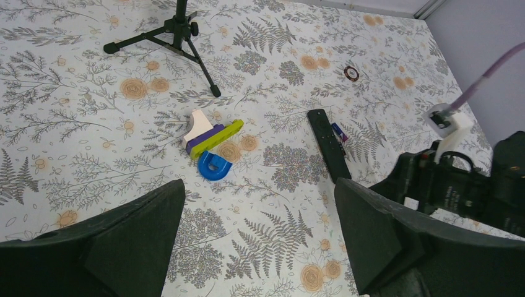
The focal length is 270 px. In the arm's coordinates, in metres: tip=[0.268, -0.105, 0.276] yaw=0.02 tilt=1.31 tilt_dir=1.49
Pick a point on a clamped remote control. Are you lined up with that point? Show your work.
Clamped remote control: pixel (327, 140)
Where the gripper would land, going straight down: (197, 236)
Error right in the picture ≈ 0.223 m
Error up in the picture ≈ 0.183 m
Picture right, in the arm's axes = (cos(yaw), sin(yaw)) = (cos(0.02), sin(0.02)) = (1.000, 0.020)
Picture up, in the arm's axes = (-sin(yaw), cos(yaw)) = (-0.020, 1.000)
Move = error right × picture right + error up × picture up = 0.223 × (1.000, 0.020) + 0.183 × (-0.020, 1.000) = (0.219, 0.187) m
New position = tip + move = (0.268, -0.105) + (0.219, 0.187) = (0.487, 0.082) m
Distance to move = √(0.219² + 0.187²) = 0.288 m
Lined up (within 0.02 m)? 0.288 ≥ 0.02, so no
